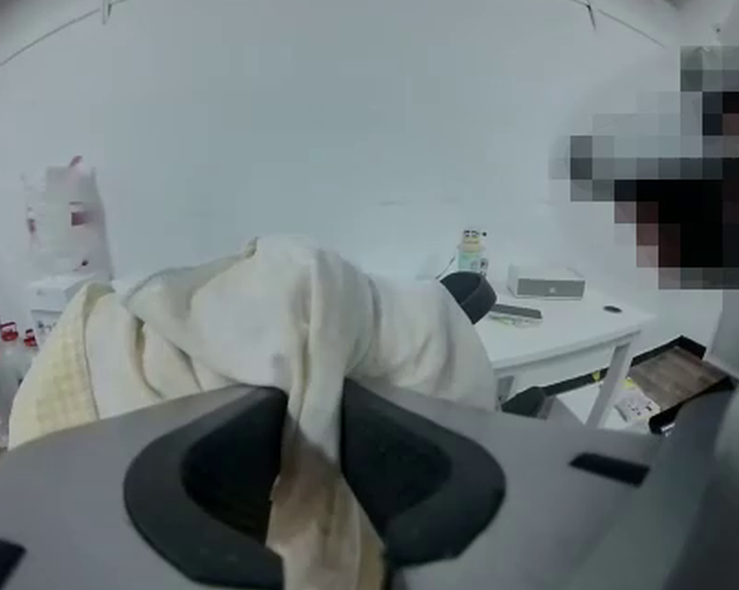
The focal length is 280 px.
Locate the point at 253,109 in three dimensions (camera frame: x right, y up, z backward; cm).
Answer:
(-41.7, 70.5, -83.9)

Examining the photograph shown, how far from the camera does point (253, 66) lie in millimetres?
777

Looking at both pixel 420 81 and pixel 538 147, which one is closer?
pixel 420 81

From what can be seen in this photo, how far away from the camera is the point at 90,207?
0.781m

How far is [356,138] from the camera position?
0.957m

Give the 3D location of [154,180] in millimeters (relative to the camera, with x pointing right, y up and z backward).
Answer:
(-864, 451, -848)

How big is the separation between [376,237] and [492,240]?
1.708 feet

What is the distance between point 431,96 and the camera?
0.949m

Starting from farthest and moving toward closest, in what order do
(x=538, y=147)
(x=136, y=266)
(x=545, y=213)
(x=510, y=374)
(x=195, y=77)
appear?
(x=545, y=213) > (x=538, y=147) > (x=136, y=266) > (x=195, y=77) > (x=510, y=374)

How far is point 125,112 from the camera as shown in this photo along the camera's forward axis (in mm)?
711

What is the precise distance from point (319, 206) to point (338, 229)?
0.392 feet

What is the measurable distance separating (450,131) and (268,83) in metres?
0.750

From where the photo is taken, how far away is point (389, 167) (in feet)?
3.344

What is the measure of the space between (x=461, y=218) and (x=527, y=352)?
0.660 meters

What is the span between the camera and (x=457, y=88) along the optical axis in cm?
95.5

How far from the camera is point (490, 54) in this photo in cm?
92.2

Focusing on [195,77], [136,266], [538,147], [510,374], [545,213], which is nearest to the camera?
[510,374]

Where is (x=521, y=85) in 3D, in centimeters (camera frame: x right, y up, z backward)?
(73.0, 88.5, -99.1)

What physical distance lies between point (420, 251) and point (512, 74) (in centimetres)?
90.7

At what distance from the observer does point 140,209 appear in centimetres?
87.5

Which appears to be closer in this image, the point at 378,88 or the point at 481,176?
the point at 378,88

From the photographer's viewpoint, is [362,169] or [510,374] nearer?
[510,374]

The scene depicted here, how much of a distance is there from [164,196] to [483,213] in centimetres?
135.3
